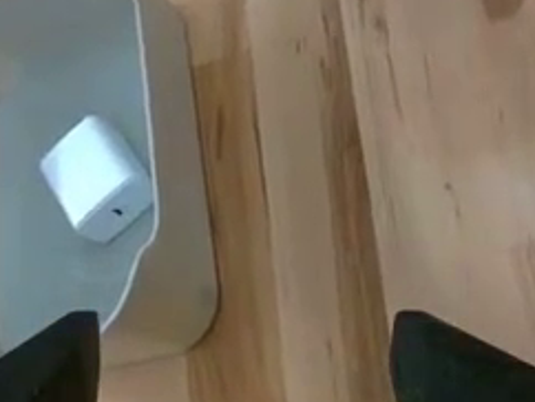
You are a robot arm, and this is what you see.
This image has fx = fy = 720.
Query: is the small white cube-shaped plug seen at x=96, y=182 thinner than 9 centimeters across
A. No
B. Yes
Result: B
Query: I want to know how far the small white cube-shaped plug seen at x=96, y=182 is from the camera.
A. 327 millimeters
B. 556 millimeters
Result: A
